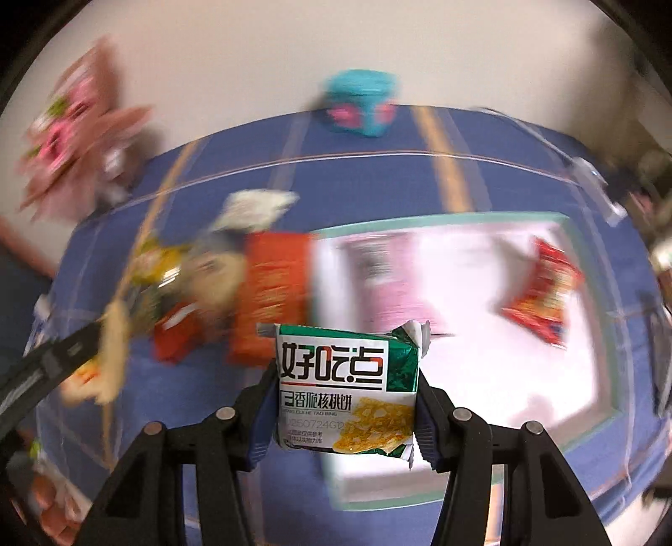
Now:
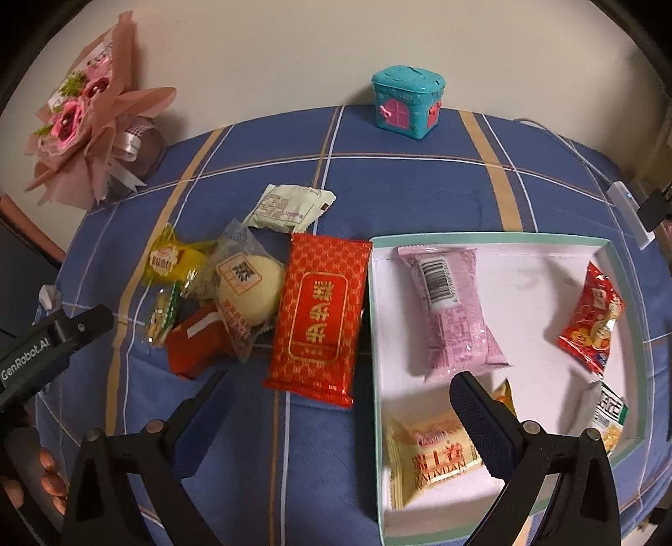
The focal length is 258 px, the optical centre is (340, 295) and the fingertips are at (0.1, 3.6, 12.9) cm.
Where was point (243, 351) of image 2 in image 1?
[216, 334]
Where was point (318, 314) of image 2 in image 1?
[273, 297]
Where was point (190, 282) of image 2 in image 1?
[172, 280]
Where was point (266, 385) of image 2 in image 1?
[234, 361]
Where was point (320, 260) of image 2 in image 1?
[274, 252]
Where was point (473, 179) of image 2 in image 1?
[423, 169]
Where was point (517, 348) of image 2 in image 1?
[462, 320]
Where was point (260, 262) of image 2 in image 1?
[227, 258]
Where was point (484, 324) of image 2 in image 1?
[424, 298]
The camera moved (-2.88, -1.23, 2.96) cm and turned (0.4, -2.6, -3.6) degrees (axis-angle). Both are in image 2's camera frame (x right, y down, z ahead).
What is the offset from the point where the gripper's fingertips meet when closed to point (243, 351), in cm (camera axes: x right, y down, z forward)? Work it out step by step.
In image 1: (216, 334)
Lens distortion: small
Without the rotation = (216, 334) rotated by (-0.4, 2.6, 3.6) degrees = (228, 328)
Shift in y = 328 - 351 = -23 px
Pixels from centre = 328 - 295 = 33 px
Depth = (focal length * move down - pixels from centre * move ahead) / shift = (258 * (-1.23) - 33 * 2.96) / (-23) = (-317.34 - 97.68) / (-23) = -415.02 / (-23) = 18.0 cm
Right of the camera ≈ -7.2 cm
Down from the camera ≈ 4.2 cm
Offset = (right, down, depth) - fingertips = (-7.2, 4.2, 18.0) - (0.1, 3.6, 12.9) = (-7.3, 0.6, 5.1) cm
Between the fingers? no
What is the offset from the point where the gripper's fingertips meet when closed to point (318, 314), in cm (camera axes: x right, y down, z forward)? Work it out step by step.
In image 1: (273, 297)
Lens distortion: small
Without the rotation = (273, 297) rotated by (-0.4, 2.6, 3.6) degrees = (285, 295)
Shift in x = 285 - 318 = -33 px
Pixels from centre = 285 - 340 = -55 px
Depth = (focal length * move right - pixels from centre * move ahead) / shift = (258 * (-2.88) - (-55) * 2.96) / (-33) = (-743.04 - (-162.8)) / (-33) = -580.24 / (-33) = 17.6 cm
Right of the camera = (x - centre x) * depth / focal length = (318 - 340) * 17.6 / 258 = -1.5 cm
Down from the camera = (y - centre y) * depth / focal length = (314 - 295) * 17.6 / 258 = 1.3 cm
Offset = (right, down, depth) - fingertips = (-1.5, 1.3, 17.6) - (0.1, 3.6, 12.9) = (-1.6, -2.3, 4.7) cm
Between the fingers? no
